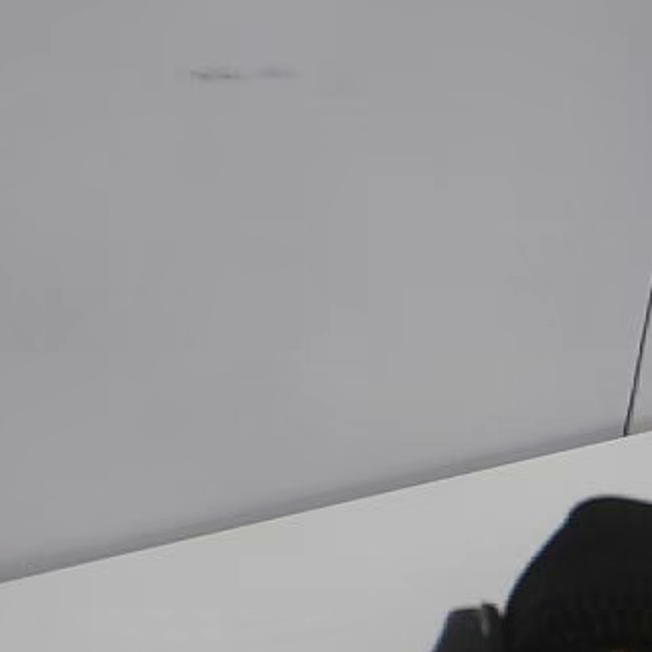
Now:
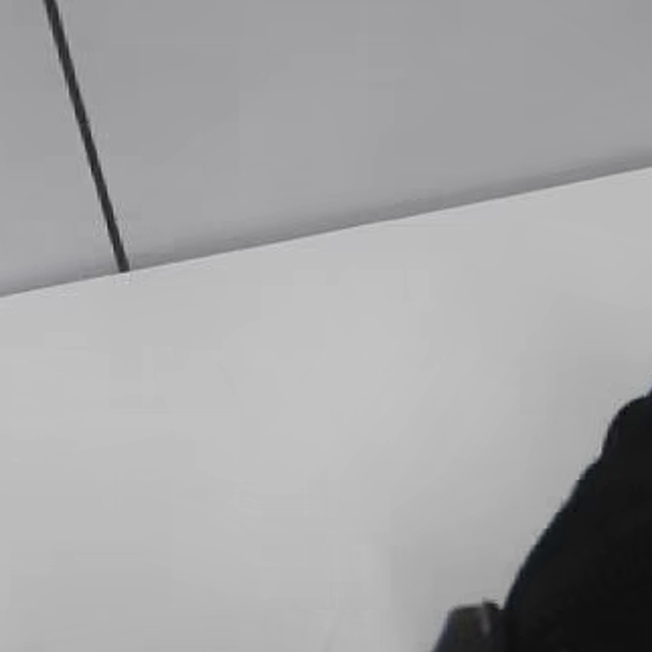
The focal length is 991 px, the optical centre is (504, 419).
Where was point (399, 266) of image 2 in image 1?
[246, 573]
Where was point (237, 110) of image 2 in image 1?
[86, 434]
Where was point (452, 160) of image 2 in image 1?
[301, 469]
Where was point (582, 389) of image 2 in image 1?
out of view
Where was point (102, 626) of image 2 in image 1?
out of view
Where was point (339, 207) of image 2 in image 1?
[187, 517]
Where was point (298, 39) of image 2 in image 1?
[150, 370]
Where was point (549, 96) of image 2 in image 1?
[392, 409]
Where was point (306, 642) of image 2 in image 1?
out of view
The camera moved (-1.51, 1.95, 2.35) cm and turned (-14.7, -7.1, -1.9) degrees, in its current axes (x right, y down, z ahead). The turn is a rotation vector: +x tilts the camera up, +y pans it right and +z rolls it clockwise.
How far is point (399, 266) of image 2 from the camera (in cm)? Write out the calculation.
In image 1: (246, 573)
Lens distortion: small
Corrected for the turn = (246, 573) rotated by (14.7, 7.1, 1.9) degrees = (375, 310)
Parallax in y = 310 - 266 = 44 px
Pixels from centre = 310 - 419 = -109 px
Depth = (focal length * move down - pixels from centre * move ahead) / parallax = (991 * 1.95 - (-109) * 2.35) / 44 = (1932.45 - (-256.15)) / 44 = 2188.6 / 44 = 49.7 cm
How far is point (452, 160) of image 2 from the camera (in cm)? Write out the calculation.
In image 1: (301, 469)
Lens distortion: small
Corrected for the turn = (301, 469) rotated by (14.7, 7.1, 1.9) degrees = (427, 208)
Parallax in y = 208 - 160 = 48 px
Pixels from centre = 208 - 419 = -211 px
Depth = (focal length * move down - pixels from centre * move ahead) / parallax = (991 * 1.95 - (-211) * 2.35) / 48 = (1932.45 - (-495.85)) / 48 = 2428.3 / 48 = 50.6 cm
